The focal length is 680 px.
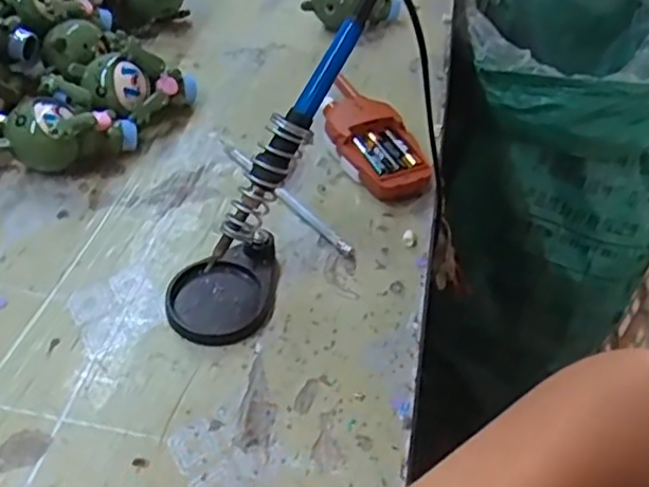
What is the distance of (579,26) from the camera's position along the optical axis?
98.8 cm

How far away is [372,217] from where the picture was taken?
1.744 ft

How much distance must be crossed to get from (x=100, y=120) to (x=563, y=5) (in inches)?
28.87

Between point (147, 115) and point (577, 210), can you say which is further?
point (577, 210)

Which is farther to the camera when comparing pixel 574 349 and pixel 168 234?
pixel 574 349

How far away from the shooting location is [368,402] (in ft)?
1.363

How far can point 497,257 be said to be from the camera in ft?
2.884

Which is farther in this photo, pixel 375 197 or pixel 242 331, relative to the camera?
pixel 375 197

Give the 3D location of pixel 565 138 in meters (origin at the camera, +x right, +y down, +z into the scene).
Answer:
(0.282, -0.123, 0.786)

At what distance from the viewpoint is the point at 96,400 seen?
406 millimetres

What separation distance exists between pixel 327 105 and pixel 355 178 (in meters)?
0.079

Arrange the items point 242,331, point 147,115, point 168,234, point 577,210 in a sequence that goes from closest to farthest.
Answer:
point 242,331
point 168,234
point 147,115
point 577,210

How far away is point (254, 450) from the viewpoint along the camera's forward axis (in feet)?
1.279

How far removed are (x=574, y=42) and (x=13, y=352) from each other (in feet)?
2.991

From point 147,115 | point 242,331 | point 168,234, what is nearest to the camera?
point 242,331

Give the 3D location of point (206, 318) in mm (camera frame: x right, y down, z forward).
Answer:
(-77, 49, 447)

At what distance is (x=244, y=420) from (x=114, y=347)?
98mm

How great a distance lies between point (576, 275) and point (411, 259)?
0.465 m

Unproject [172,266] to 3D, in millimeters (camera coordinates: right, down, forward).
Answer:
(-109, 16, 484)

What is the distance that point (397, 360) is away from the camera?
438mm

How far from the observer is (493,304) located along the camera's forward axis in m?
0.889

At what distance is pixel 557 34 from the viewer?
1.013 meters

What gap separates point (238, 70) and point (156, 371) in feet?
1.161
